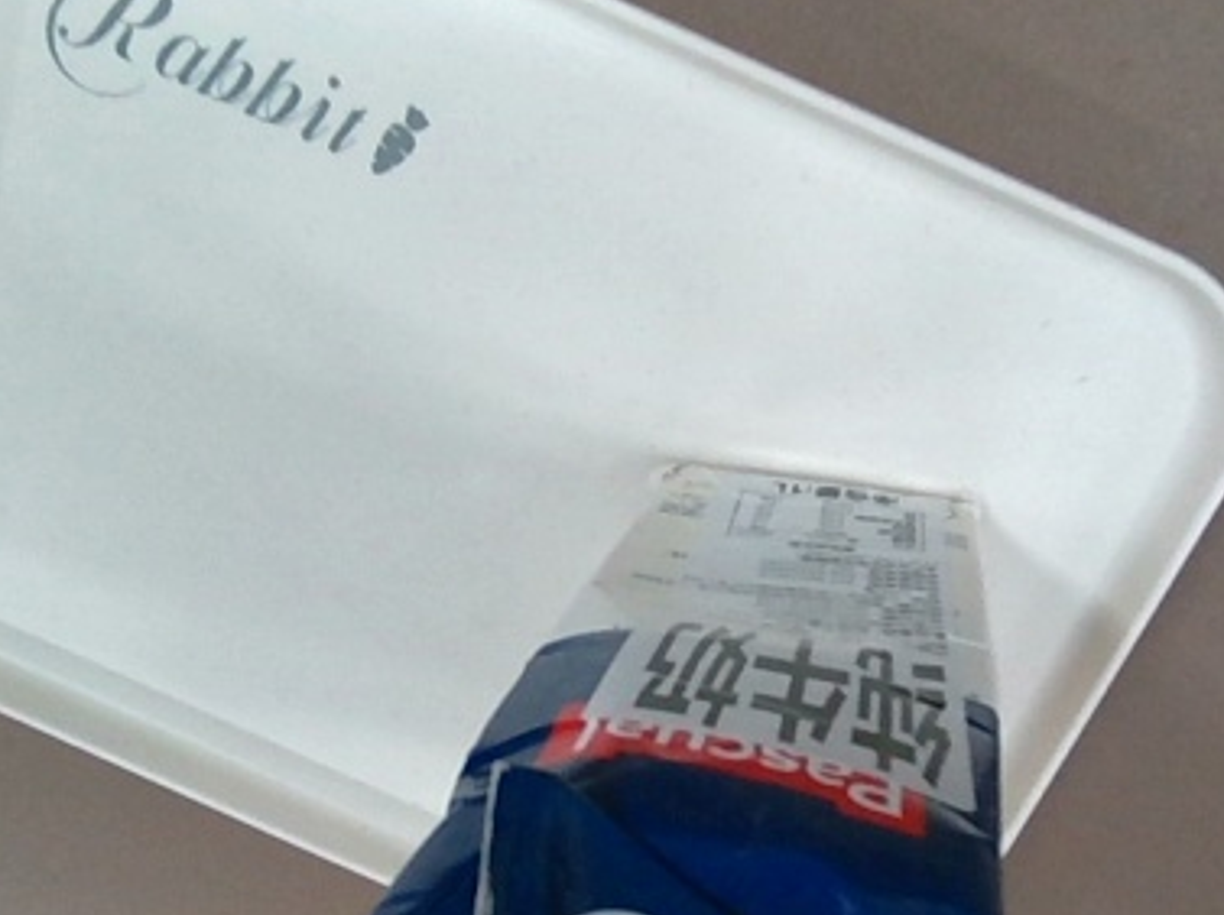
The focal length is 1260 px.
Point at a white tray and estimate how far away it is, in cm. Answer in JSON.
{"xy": [238, 436], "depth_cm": 30.2}
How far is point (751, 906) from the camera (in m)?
0.128
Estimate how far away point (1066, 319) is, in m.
0.266
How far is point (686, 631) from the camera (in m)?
0.187
